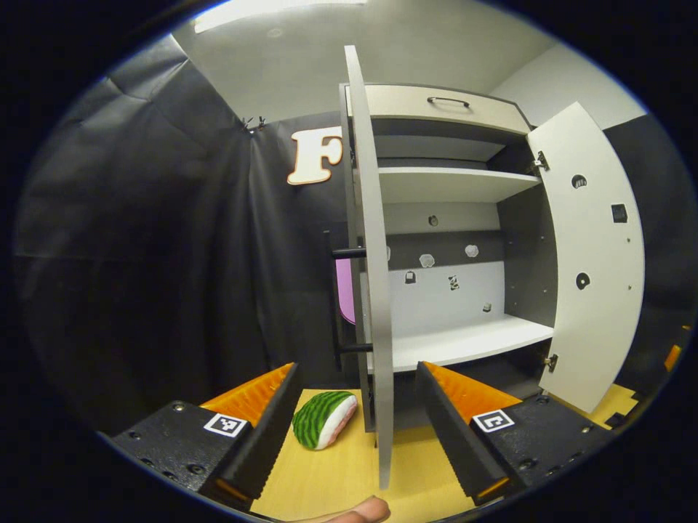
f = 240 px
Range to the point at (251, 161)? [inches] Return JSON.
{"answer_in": 23.3}

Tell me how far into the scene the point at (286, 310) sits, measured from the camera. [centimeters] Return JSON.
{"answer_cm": 58.4}

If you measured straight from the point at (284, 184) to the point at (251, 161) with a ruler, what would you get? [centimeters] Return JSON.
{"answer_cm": 15.7}

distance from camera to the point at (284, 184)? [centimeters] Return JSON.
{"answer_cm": 57.7}

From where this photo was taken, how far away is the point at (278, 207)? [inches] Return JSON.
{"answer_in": 22.8}

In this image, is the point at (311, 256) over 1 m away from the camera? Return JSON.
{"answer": false}

